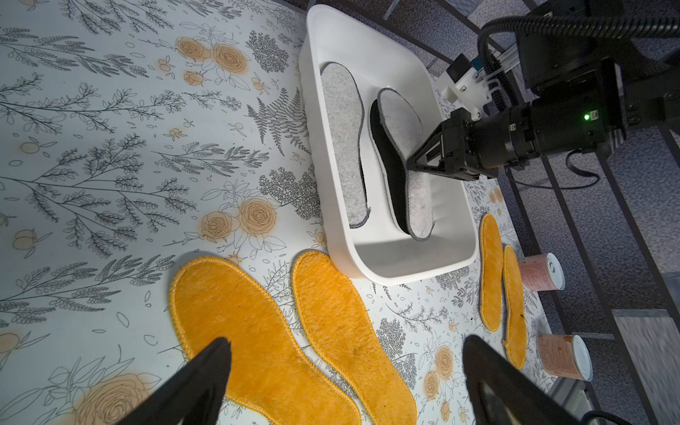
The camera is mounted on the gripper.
Q: lateral offset of the orange insole at pixel 331,309 from the end effector's fingertips. No need to be exact. Write numbers in words. Left by thirteen millimetres
Tell me which way, left or right, the TCP should go for the white storage box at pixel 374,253. Right
How much more must the gripper move forward for its fingers to be level with the orange insole at pixel 331,309? No need to be exact. Write numbers in words. One hundred thirty-seven millimetres
Which way, and how far, should the hand shift sideways to be centered on the black insole at pixel 393,164? No need to be exact. Write numbers in words. Right by eighty millimetres
